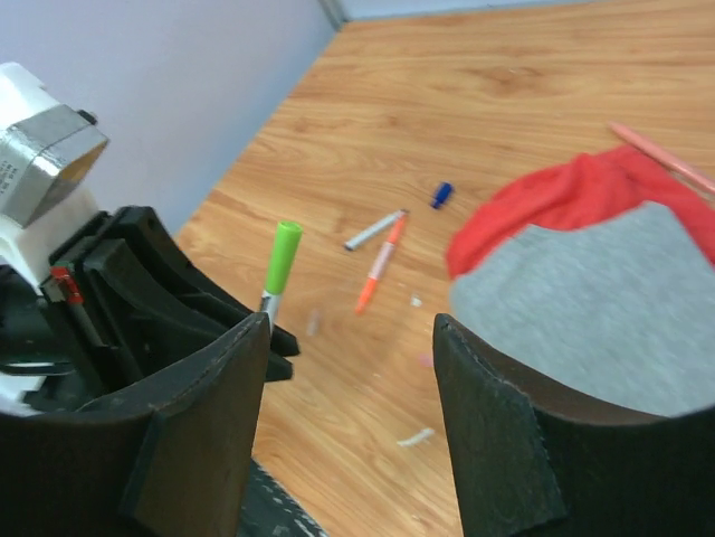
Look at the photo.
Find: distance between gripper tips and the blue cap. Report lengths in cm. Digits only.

38.4

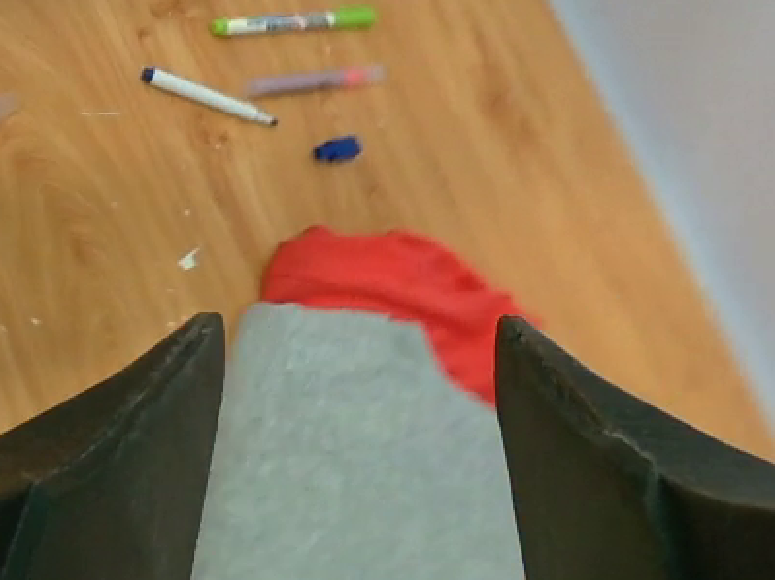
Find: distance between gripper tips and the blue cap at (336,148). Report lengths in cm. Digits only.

34.7

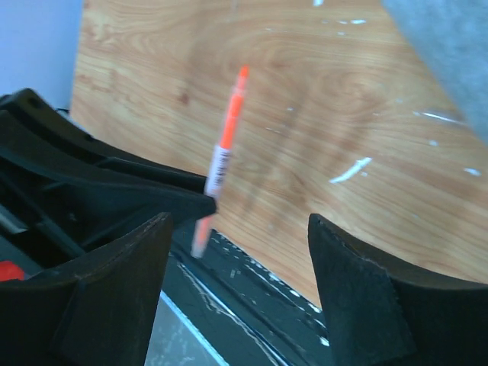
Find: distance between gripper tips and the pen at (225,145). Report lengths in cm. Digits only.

4.1

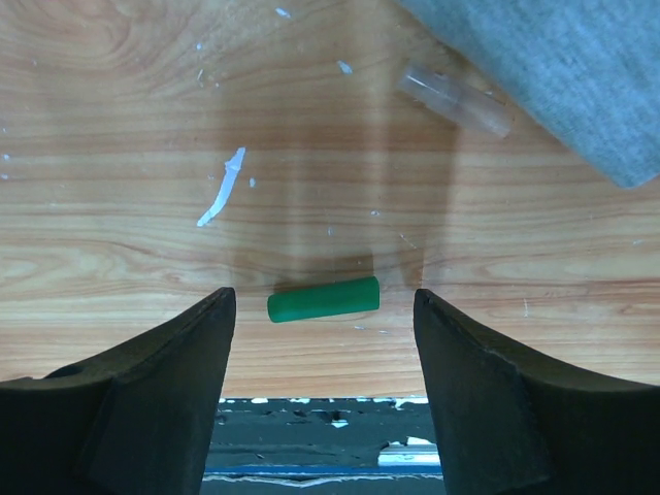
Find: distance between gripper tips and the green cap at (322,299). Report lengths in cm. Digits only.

0.5

